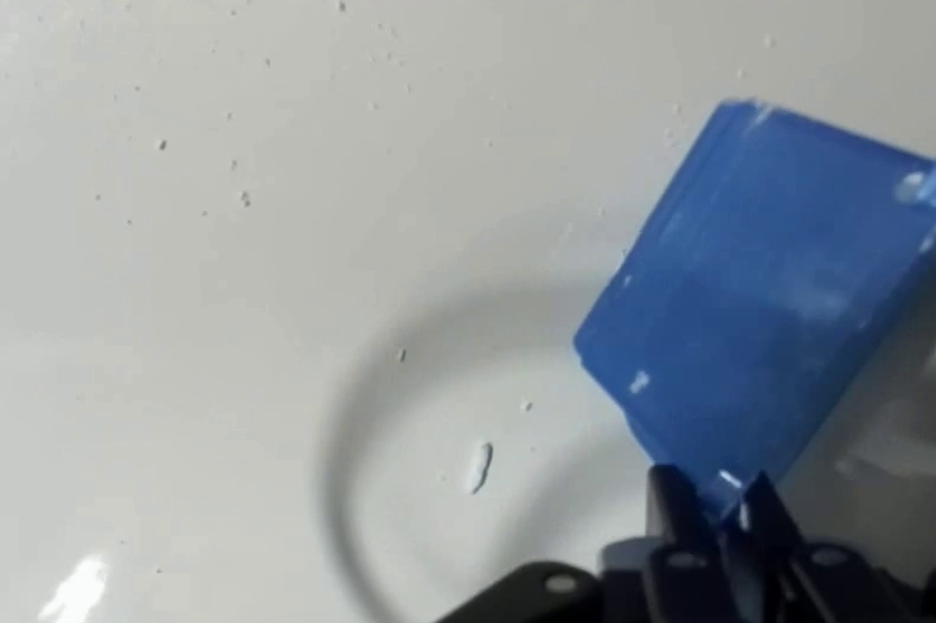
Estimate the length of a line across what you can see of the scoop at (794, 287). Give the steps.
Real size ≈ 5.1 cm
Edges: (663, 192), (878, 348)
Apparent size = sqrt((878 - 663)^2 + (348 - 192)^2) = 266 px
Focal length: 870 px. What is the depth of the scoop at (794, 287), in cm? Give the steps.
Depth = focal length * real size / apparent size = 870 * 5.1 / 266 = 16.7 cm
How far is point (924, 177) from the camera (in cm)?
14.9
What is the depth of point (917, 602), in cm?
12.4
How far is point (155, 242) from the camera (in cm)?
18.9
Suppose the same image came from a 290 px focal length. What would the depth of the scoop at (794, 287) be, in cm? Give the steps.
Depth = focal length * real size / apparent size = 290 * 5.1 / 266 = 5.6 cm
